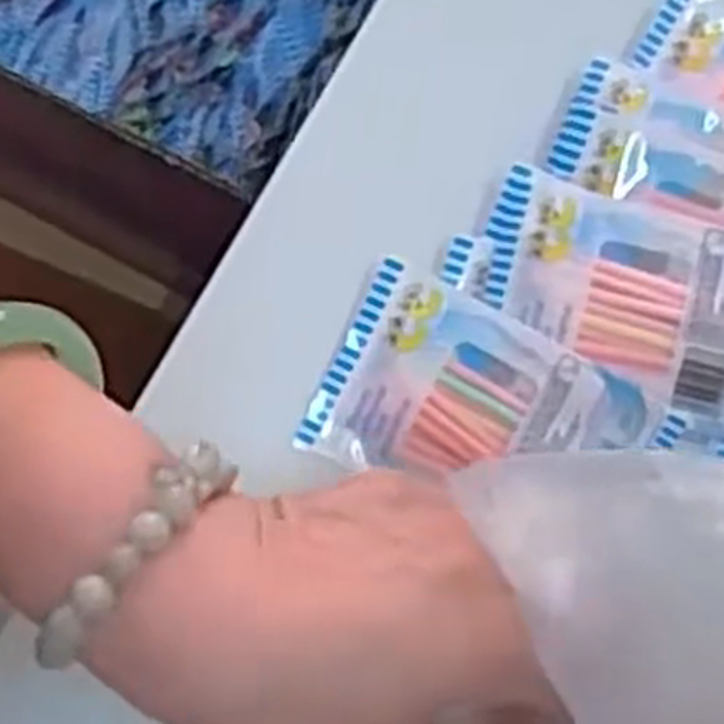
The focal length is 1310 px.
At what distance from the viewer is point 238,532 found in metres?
0.319

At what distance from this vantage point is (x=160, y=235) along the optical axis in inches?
22.83

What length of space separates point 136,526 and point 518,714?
0.448ft

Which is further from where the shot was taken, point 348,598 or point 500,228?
point 500,228

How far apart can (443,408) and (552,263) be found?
5.6 cm

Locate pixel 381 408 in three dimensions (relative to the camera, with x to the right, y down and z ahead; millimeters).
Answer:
(6, 15, 404)

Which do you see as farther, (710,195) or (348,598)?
(710,195)

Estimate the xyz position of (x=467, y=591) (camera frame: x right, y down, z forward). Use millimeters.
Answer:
(26, 56, 319)

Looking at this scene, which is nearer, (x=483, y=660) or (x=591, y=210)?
(x=483, y=660)

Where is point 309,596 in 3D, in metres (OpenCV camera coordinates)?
(-0.012, 0.056, 0.310)

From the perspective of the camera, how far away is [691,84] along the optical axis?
0.428m

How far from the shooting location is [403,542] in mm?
331

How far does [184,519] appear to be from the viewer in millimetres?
310

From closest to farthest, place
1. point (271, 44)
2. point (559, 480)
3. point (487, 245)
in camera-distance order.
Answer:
1. point (559, 480)
2. point (487, 245)
3. point (271, 44)

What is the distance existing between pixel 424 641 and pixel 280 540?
0.044m

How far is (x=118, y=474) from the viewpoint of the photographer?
1.017 ft

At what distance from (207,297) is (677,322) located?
0.503 ft

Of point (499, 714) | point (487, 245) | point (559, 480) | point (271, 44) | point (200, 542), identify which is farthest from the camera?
point (271, 44)

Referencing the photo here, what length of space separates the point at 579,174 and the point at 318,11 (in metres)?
0.261

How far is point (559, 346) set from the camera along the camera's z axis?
15.61 inches

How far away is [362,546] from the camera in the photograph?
0.328m

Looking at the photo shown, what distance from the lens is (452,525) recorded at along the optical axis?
0.338 m

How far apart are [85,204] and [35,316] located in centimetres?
25.9
